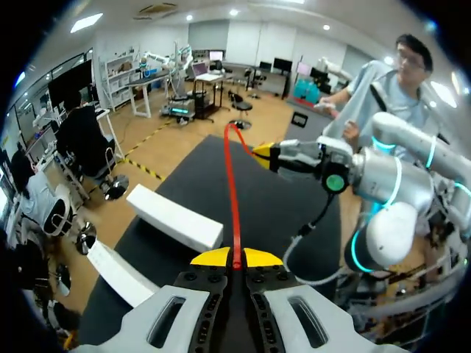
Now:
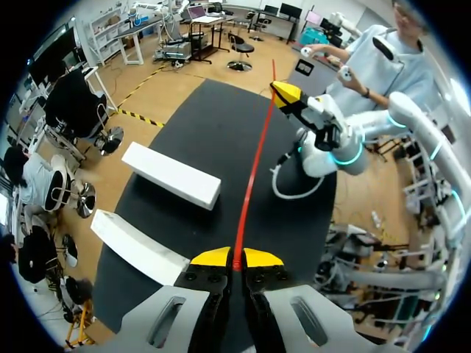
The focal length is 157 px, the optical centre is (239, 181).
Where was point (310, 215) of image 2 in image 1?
[316, 258]
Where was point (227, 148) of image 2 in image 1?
[228, 199]
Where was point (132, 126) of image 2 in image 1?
[137, 177]
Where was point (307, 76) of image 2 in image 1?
[303, 127]
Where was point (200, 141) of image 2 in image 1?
[203, 192]
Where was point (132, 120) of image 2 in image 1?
[137, 171]
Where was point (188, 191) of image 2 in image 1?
[190, 234]
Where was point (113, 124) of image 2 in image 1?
[119, 172]
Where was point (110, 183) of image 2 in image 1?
[111, 228]
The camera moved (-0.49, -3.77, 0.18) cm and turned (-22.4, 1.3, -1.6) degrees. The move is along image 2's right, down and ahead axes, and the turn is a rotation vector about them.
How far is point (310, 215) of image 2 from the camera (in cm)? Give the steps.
In image 1: (316, 258)
Lens distortion: too large to triangulate
Estimated depth ≈ 46.9 cm
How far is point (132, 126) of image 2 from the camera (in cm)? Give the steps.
In image 1: (137, 177)
Lens distortion: too large to triangulate
Estimated depth ≈ 133.9 cm
